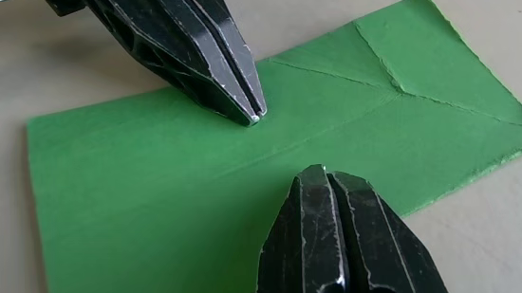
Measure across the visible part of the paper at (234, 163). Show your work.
Real span ≈ 15.0 cm
Opposite edges: (43, 256), (469, 51)
Span in pixels = √((469 - 43)² + (256 - 51)²) = 473 px
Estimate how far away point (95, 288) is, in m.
0.086
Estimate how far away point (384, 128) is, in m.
0.119
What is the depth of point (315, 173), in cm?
9.1
